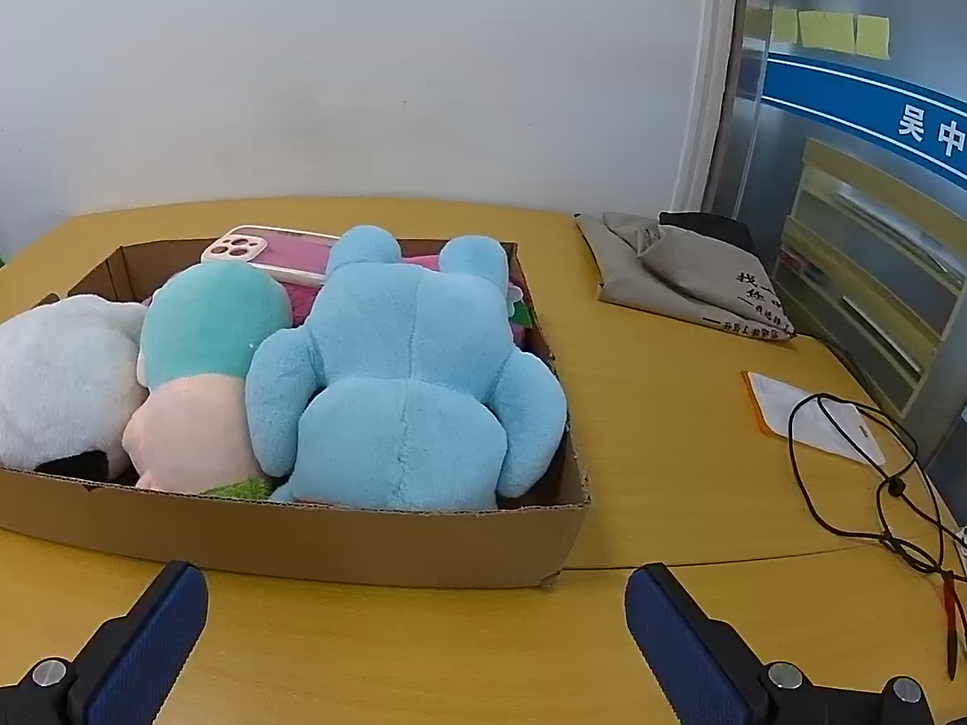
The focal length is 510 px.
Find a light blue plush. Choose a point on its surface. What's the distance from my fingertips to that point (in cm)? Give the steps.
Where the fingertips would meet: pixel (423, 554), depth ≈ 12.9 cm
Light blue plush: pixel (408, 385), depth ≈ 24.0 cm
Ahead = object depth - fingertip depth = 24.0 - 12.9 = 11.1 cm
Right of the fingertips ≈ -0.6 cm
Down from the fingertips ≈ -5.0 cm
Straight-line distance = sqrt(ahead^2 + right^2 + down^2) = sqrt(11.1^2 + (-0.6)^2 + (-5.0)^2) = 12.2 cm
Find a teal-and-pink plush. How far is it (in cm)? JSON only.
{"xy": [200, 376], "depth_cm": 24.3}
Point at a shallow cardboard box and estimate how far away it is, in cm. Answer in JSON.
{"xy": [291, 537], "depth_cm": 23.5}
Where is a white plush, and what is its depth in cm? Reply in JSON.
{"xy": [48, 385], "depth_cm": 23.4}
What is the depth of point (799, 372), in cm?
48.3
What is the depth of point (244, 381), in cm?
24.9
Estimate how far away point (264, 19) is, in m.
0.607
